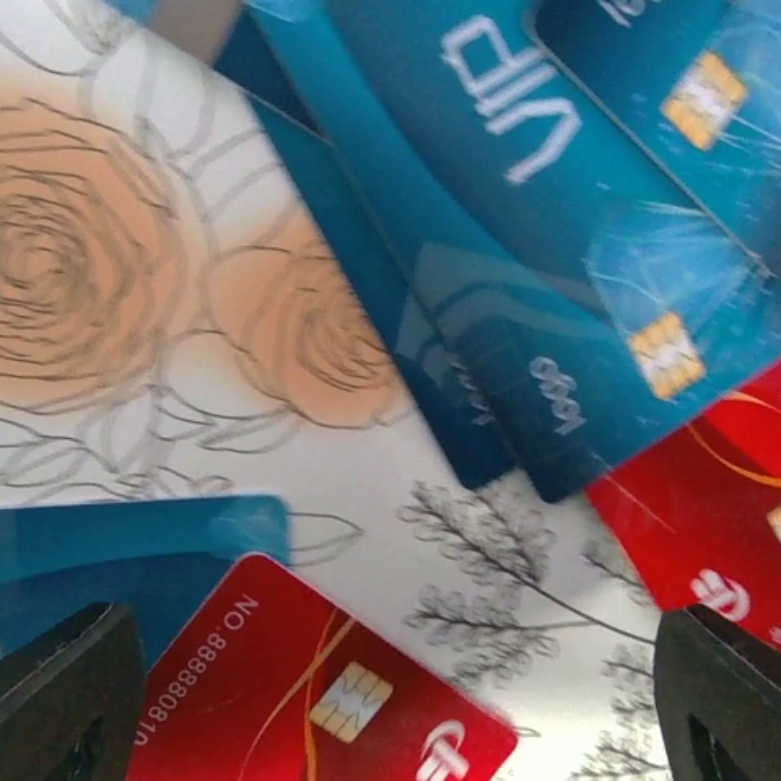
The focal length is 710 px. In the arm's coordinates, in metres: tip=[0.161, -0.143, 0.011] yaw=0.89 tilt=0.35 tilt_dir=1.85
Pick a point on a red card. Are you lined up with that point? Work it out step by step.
Red card: pixel (287, 698)
Spot straight below the gripper: (388, 611)
Error right in the image ~ -0.016 m
Error up in the image ~ -0.013 m
Image right, in the arm's axes = (cos(yaw), sin(yaw)) = (cos(0.89), sin(0.89)) = (0.629, 0.777)
Image up, in the arm's axes = (-sin(yaw), cos(yaw)) = (-0.777, 0.629)
Move = error right * image right + error up * image up = -0.016 * (0.629, 0.777) + (-0.013) * (-0.777, 0.629) = (0.000, -0.021) m
New position = tip + move = (0.161, -0.143) + (0.000, -0.021) = (0.161, -0.164) m
Distance to move = sqrt(0.000**2 + (-0.021)**2) = 0.021 m
Lined up (within 0.02 m)? 0.021 >= 0.02, so no
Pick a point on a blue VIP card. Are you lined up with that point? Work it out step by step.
Blue VIP card: pixel (767, 90)
Spot straight below the gripper: (388, 611)
Error right in the image ~ 0.054 m
Error up in the image ~ 0.075 m
Image right, in the arm's axes = (cos(yaw), sin(yaw)) = (cos(0.89), sin(0.89)) = (0.629, 0.777)
Image up, in the arm's axes = (-sin(yaw), cos(yaw)) = (-0.777, 0.629)
Move = error right * image right + error up * image up = 0.054 * (0.629, 0.777) + 0.075 * (-0.777, 0.629) = (-0.024, 0.089) m
New position = tip + move = (0.161, -0.143) + (-0.024, 0.089) = (0.137, -0.054) m
Distance to move = sqrt((-0.024)**2 + 0.089**2) = 0.092 m
Lined up (within 0.02 m)? 0.092 >= 0.02, so no
